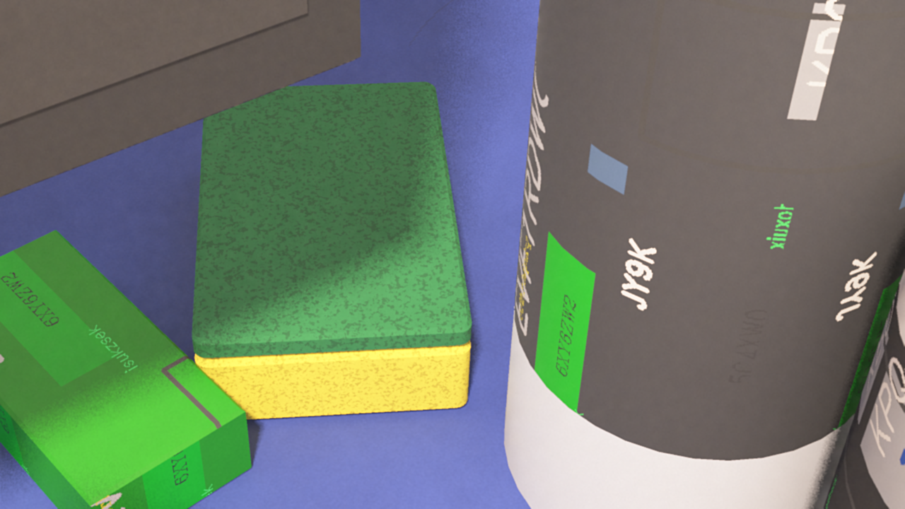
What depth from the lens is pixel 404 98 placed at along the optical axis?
36.8 cm

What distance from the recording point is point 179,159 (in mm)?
390

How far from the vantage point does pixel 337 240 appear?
0.326 meters

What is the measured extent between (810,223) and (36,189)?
0.755 feet

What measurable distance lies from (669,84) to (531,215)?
0.183 feet

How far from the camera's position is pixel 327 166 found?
13.62 inches

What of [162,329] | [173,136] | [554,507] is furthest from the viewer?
[173,136]

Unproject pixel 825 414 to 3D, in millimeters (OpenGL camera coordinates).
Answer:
(70, -30, -264)

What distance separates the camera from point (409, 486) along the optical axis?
308mm

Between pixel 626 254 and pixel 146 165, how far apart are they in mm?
190

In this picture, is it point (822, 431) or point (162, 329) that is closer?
point (822, 431)

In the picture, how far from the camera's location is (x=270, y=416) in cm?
31.9

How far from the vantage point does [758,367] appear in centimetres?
24.8

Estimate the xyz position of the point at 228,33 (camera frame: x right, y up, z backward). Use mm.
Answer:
(-30, 29, -186)

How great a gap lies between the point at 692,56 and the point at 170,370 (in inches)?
5.80

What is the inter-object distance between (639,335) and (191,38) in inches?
4.08

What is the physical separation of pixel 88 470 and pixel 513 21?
0.223 m

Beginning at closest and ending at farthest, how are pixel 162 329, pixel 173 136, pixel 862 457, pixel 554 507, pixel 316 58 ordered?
pixel 316 58, pixel 862 457, pixel 554 507, pixel 162 329, pixel 173 136

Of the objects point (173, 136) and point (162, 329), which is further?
point (173, 136)

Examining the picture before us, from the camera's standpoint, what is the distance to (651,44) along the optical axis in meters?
0.211

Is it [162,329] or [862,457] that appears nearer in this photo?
[862,457]

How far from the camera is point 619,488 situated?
27.7 centimetres

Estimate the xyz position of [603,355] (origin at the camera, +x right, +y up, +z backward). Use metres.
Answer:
(0.028, -0.019, -0.257)
